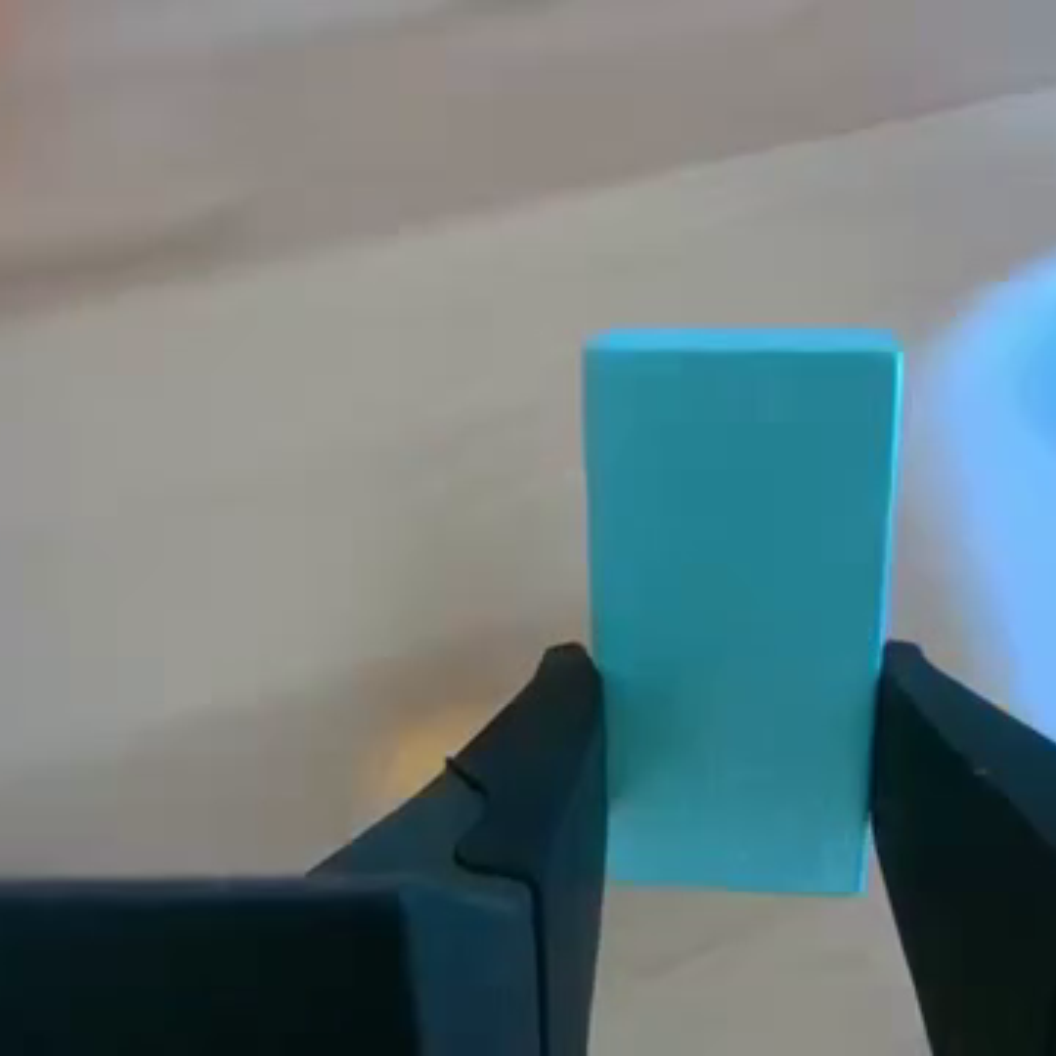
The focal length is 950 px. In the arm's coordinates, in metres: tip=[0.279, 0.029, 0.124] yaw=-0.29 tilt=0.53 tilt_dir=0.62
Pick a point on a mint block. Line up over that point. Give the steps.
Mint block: at (740, 599)
Going straight down, the gripper lands at: (729, 704)
Offset right in the image ≈ -0.006 m
Offset up in the image ≈ 0.012 m
Image right, in the arm's axes = (cos(yaw), sin(yaw)) = (cos(-0.29), sin(-0.29)) = (0.958, -0.286)
Image up, in the arm's axes = (-sin(yaw), cos(yaw)) = (0.286, 0.958)
Move = offset right × image right + offset up × image up = -0.006 × (0.958, -0.286) + 0.012 × (0.286, 0.958) = (-0.002, 0.013) m
Target = tip + move = (0.279, 0.029) + (-0.002, 0.013) = (0.277, 0.042) m
Distance to move = √((-0.002)² + 0.013²) = 0.013 m
Already lined up (within 0.02 m)? 0.013 < 0.02, so yes
